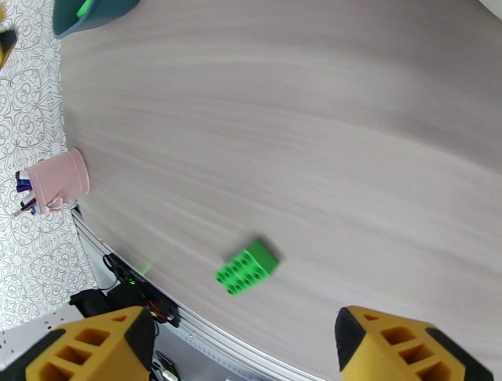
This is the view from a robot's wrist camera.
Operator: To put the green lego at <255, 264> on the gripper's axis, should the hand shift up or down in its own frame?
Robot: down
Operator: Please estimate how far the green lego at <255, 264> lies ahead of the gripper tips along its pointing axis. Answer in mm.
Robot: ~111mm
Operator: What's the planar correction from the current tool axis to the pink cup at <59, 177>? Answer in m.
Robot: left 0.319m, then down 0.054m
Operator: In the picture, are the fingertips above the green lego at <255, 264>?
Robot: no
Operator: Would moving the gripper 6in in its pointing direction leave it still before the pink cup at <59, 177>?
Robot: yes
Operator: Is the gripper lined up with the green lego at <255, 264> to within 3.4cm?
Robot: no
